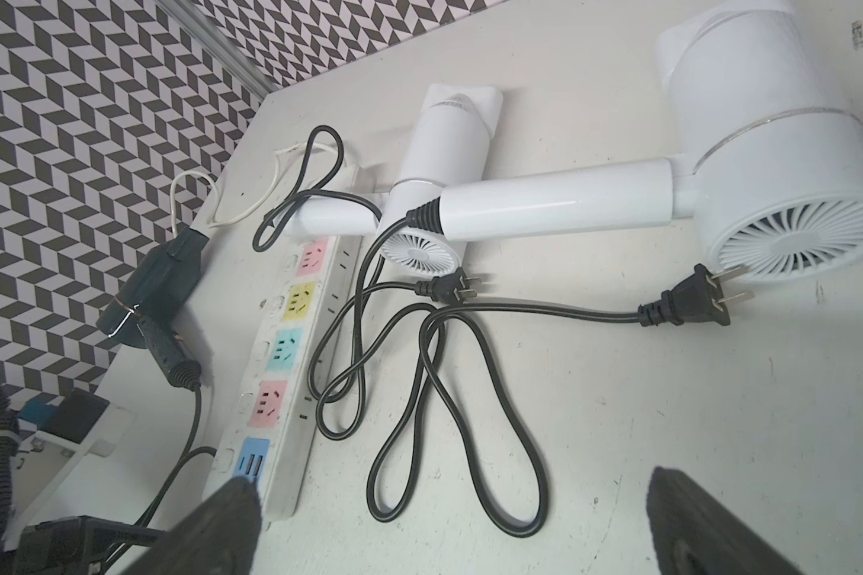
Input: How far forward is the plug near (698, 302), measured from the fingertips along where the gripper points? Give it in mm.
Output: 104 millimetres
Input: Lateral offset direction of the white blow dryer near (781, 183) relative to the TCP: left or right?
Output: right
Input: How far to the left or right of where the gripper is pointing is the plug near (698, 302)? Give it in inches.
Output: right: 5.1 inches
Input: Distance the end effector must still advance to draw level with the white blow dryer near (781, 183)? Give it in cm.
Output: 9.7 centimetres
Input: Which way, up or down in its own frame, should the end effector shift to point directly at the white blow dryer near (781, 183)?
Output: up
